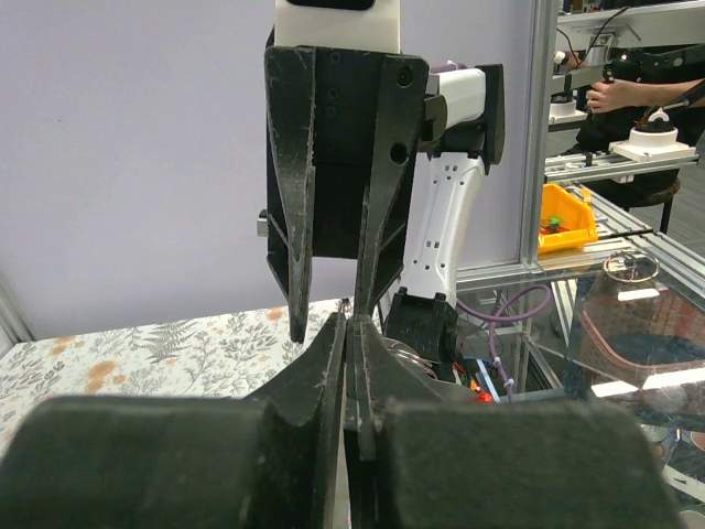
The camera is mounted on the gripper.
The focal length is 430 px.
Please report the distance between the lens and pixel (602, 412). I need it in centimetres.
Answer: 3.3 centimetres.
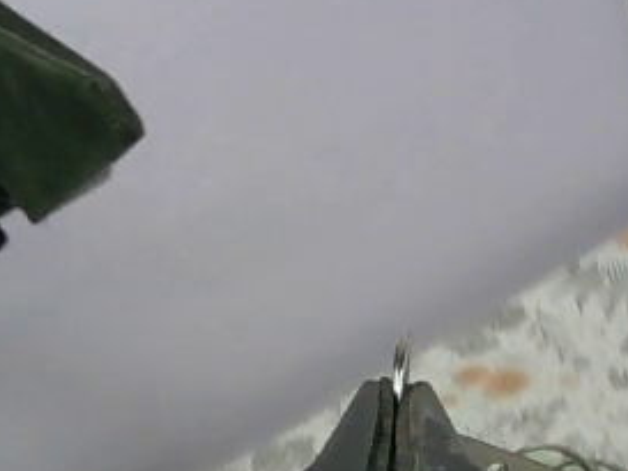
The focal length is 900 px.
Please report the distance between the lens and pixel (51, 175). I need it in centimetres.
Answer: 19.2 centimetres.
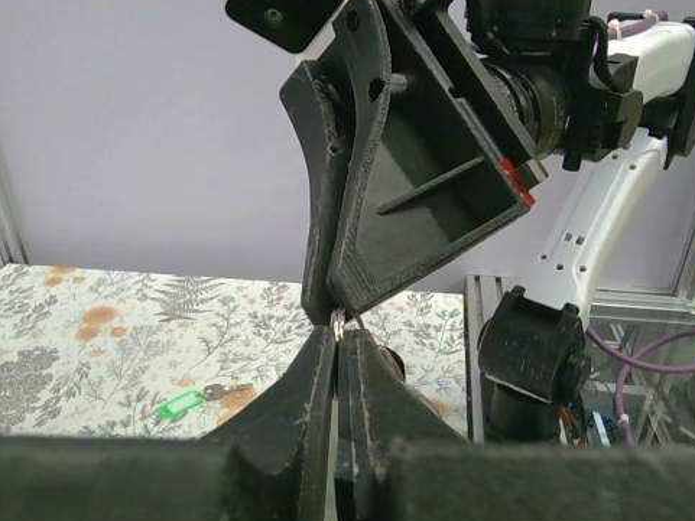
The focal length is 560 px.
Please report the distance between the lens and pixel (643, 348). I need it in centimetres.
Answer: 67.9 centimetres.
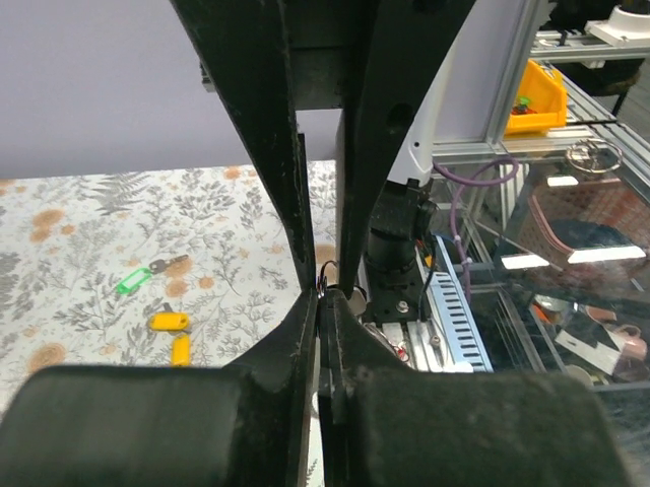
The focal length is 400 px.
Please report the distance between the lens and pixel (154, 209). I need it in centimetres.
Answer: 63.7 centimetres.
